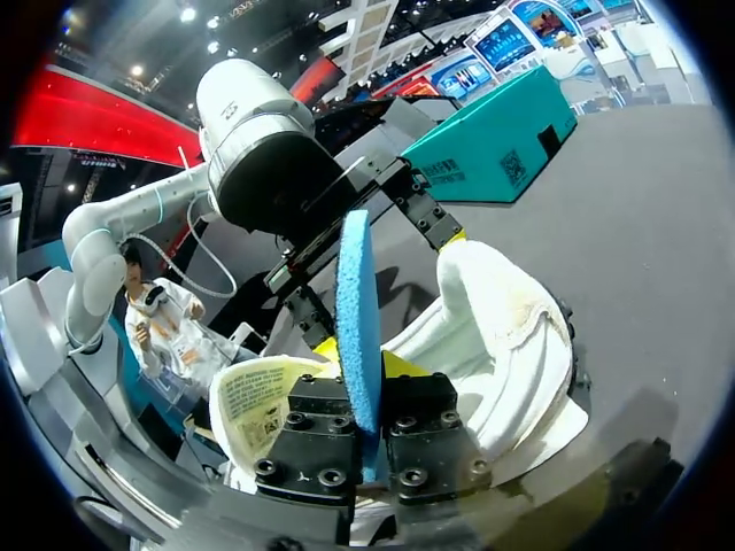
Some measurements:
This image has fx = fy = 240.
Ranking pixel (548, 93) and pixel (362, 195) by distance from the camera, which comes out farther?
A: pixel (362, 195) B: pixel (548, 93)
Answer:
B
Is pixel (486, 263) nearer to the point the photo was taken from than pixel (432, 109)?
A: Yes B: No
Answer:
A
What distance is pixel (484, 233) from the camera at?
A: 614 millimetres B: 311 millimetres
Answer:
B
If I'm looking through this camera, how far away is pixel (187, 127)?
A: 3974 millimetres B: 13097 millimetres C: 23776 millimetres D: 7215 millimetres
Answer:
A
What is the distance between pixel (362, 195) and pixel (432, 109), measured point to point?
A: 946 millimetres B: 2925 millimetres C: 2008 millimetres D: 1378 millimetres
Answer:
B
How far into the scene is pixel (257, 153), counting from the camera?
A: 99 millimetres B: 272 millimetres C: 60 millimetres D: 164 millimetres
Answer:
A
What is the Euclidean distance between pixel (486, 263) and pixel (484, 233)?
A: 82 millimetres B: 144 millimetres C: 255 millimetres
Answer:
C
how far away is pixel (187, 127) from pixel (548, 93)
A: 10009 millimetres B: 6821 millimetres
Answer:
B
